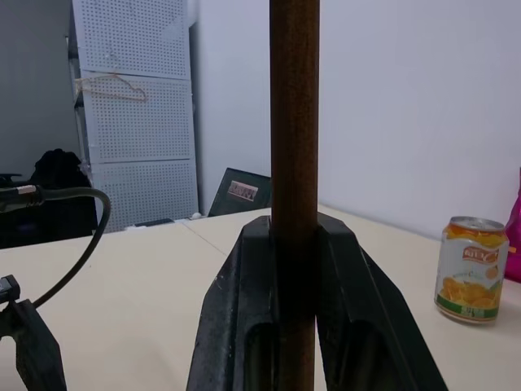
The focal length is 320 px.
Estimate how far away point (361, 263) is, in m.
0.069
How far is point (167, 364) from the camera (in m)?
0.298
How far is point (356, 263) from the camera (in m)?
0.069
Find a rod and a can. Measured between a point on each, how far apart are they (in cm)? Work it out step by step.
Rod: pixel (294, 18), depth ≈ 7.0 cm
Can: pixel (475, 243), depth ≈ 33.8 cm
Offset across the image ≈ 24.1 cm
Depth offset = 33.8 − 7.0 = 26.8 cm
Distance = √(offset across the image² + depth offset²) = √(24.1² + 26.8²) = 36.0 cm
